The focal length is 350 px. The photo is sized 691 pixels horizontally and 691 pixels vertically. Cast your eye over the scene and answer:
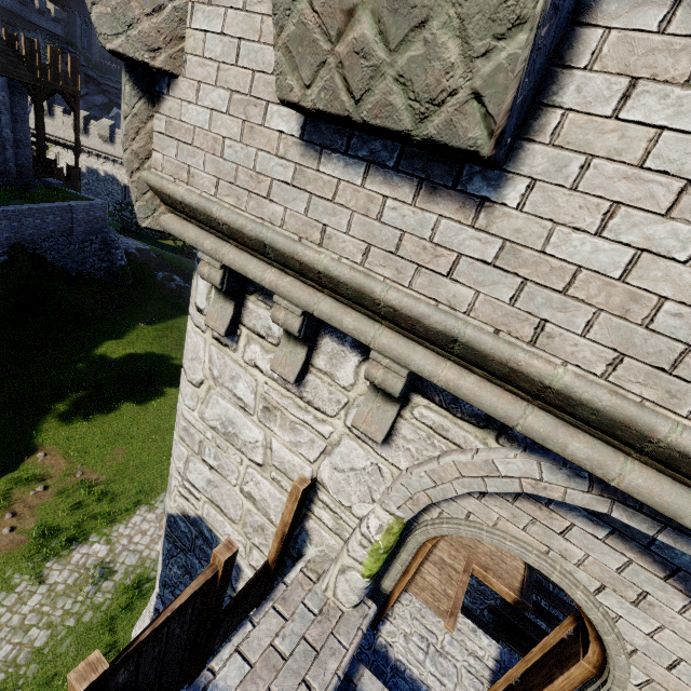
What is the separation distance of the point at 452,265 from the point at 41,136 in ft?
121

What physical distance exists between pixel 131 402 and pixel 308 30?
2245 centimetres

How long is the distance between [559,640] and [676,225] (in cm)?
478

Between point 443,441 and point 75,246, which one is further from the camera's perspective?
point 75,246

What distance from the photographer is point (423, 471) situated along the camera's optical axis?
2.89 metres

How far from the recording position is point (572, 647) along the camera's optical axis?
145 inches

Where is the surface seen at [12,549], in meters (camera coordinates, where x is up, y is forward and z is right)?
(-7.25, 12.31, -11.87)

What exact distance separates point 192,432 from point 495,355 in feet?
14.0

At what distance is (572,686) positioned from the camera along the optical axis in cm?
356

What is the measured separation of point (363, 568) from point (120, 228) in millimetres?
54310

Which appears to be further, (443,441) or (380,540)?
(380,540)

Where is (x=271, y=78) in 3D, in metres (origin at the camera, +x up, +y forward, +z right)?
(1.82, 2.35, -0.50)

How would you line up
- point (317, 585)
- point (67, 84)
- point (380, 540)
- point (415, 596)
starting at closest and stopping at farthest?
point (380, 540) → point (317, 585) → point (415, 596) → point (67, 84)

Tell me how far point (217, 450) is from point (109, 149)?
52166mm

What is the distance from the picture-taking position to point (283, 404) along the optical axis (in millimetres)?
3715

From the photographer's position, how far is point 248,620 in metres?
3.36

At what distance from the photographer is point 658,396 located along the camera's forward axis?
65.0 inches

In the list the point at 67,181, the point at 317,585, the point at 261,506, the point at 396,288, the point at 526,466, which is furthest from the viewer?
the point at 67,181

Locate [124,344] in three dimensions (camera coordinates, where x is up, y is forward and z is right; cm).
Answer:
(4, 2284, -1460)

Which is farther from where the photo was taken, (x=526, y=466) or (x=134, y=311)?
(x=134, y=311)

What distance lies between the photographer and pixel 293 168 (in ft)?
7.94

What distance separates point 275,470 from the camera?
4031 mm

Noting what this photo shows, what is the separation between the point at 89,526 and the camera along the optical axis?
13695 millimetres
